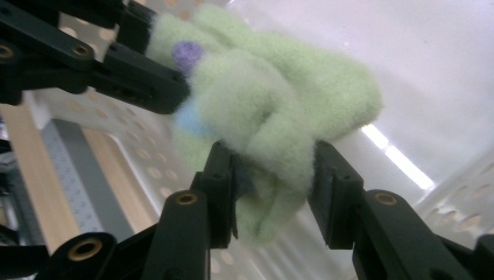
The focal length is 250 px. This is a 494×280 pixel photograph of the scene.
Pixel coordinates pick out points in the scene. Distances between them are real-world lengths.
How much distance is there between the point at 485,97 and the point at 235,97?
13.8 cm

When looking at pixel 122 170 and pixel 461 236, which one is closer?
pixel 461 236

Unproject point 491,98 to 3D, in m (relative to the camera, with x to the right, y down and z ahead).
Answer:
(0.129, -0.022, 0.132)

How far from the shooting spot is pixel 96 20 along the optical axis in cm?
12.8

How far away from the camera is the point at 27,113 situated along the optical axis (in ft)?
0.853

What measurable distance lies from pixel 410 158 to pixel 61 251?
0.155 metres

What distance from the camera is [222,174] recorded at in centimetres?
7.2

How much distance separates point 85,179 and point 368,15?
18.6 centimetres

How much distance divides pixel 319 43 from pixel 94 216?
0.162 metres

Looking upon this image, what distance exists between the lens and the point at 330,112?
0.303 feet

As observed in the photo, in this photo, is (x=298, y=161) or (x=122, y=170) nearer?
(x=298, y=161)

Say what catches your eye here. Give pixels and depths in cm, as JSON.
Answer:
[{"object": "sock", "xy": [280, 88], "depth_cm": 8.7}]

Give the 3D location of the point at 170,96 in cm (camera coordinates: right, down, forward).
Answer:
(-2.9, -1.7, 9.8)

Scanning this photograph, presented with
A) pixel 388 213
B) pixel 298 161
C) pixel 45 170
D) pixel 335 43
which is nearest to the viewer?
pixel 388 213

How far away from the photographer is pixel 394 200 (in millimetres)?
67

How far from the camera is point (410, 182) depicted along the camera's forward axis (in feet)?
0.444

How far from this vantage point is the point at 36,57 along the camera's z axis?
91mm

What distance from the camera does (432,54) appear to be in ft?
0.481
